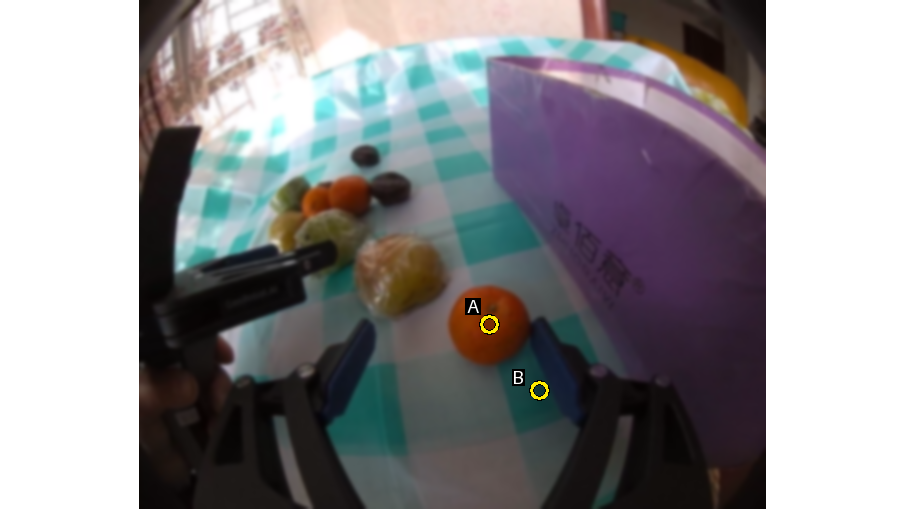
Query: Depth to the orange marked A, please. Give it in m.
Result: 0.105 meters
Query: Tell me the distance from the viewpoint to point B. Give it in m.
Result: 0.109 meters
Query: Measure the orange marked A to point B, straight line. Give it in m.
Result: 0.050 meters
